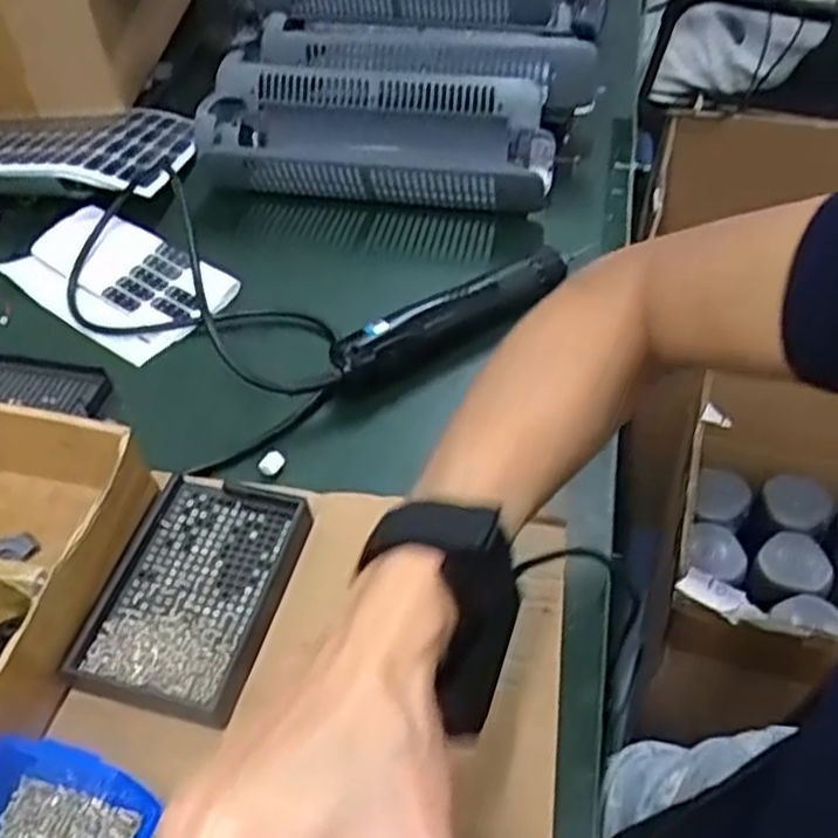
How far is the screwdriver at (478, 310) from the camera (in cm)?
64.0
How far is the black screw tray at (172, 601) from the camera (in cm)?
47.9
